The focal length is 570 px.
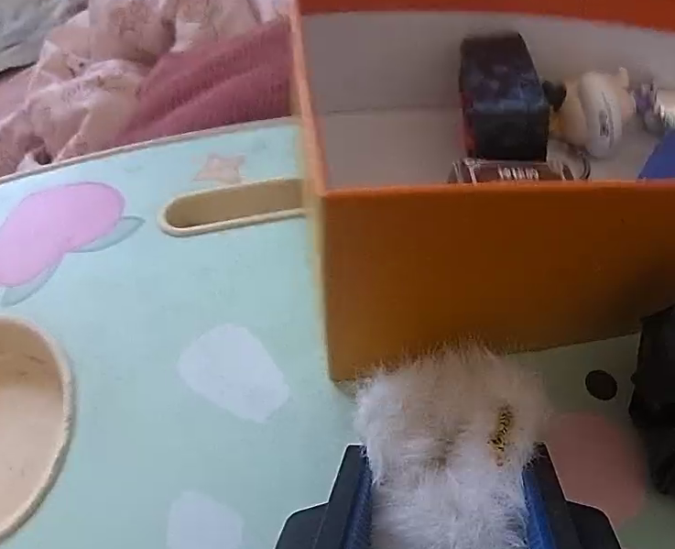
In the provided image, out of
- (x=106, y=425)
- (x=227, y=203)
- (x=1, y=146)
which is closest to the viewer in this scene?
(x=106, y=425)

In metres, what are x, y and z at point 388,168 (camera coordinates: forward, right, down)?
(0.205, 0.018, -0.039)

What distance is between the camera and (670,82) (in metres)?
0.223

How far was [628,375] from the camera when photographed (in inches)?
5.86

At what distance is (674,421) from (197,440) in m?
0.121

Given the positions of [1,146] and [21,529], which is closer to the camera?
[21,529]

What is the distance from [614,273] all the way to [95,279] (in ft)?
0.522

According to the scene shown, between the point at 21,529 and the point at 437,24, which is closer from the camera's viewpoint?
the point at 21,529

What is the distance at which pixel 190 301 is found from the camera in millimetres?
172

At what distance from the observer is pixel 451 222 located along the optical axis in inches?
4.21

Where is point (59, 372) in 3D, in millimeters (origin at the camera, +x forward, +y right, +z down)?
(155, -86, 27)

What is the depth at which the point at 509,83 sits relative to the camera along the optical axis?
0.586ft

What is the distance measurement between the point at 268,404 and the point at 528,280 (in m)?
0.074

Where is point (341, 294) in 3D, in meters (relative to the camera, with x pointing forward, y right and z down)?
(0.121, 0.001, 0.004)

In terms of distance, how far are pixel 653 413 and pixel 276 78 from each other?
223 mm

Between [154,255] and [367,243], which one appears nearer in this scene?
[367,243]

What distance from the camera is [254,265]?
18.1 cm

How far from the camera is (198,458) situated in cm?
13.8

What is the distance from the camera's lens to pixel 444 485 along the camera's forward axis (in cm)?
10.2

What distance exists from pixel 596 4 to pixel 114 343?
218mm

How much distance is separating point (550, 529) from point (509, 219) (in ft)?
0.195

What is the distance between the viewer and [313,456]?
0.138 metres

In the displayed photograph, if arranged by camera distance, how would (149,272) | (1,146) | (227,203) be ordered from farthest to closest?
(1,146), (227,203), (149,272)
